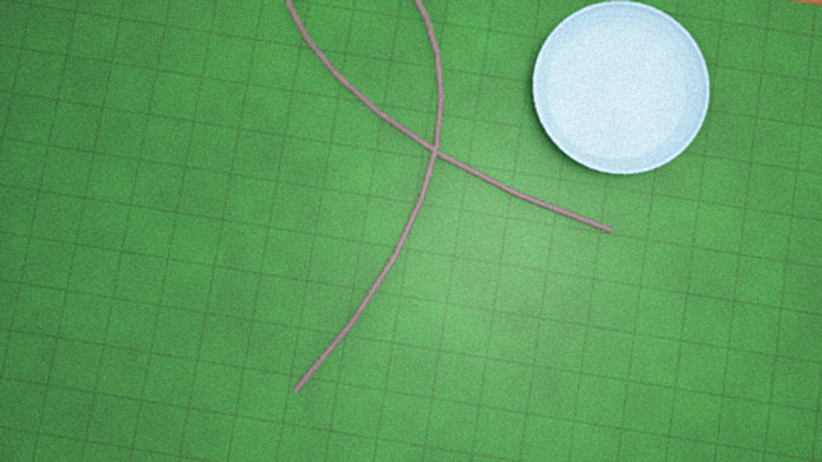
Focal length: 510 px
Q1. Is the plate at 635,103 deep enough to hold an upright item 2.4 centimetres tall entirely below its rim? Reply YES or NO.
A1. NO

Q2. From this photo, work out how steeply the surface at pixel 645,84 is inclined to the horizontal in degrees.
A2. 0 deg

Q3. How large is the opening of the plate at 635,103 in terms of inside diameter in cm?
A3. 15.0 centimetres

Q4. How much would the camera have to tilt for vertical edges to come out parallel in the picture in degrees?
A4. 87 deg

